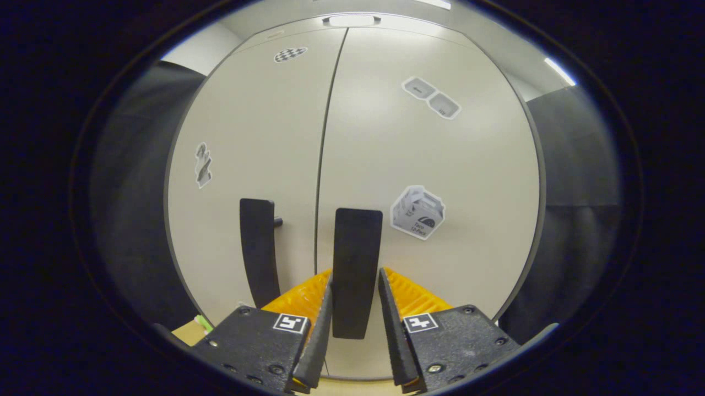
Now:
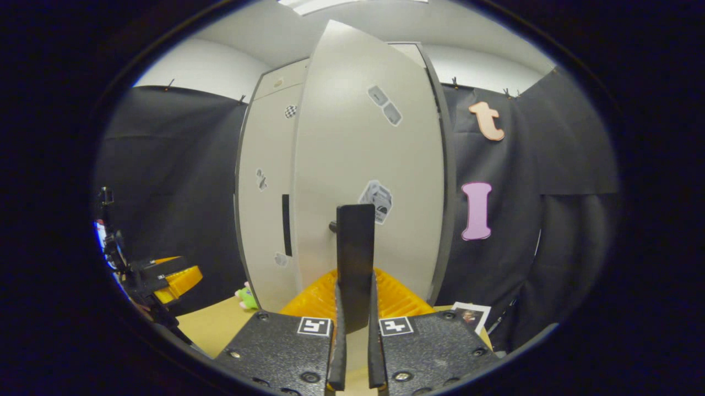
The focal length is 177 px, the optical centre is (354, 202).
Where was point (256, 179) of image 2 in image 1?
[195, 162]
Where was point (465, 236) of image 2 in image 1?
hidden
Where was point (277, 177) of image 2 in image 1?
[234, 160]
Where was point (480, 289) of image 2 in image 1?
hidden
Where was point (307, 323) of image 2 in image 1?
on the gripper
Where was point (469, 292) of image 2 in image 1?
hidden
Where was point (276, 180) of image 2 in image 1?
[231, 166]
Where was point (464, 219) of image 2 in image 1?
hidden
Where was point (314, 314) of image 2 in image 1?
on the gripper
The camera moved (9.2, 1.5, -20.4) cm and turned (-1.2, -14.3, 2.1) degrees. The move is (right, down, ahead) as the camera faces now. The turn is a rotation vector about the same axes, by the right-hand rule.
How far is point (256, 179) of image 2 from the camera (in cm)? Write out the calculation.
In image 1: (195, 162)
Lens distortion: too large to triangulate
Depth by eye ≈ 40.1 cm
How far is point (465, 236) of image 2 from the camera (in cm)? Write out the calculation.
In image 1: hidden, so can't triangulate
Depth by eye ≈ 70.4 cm
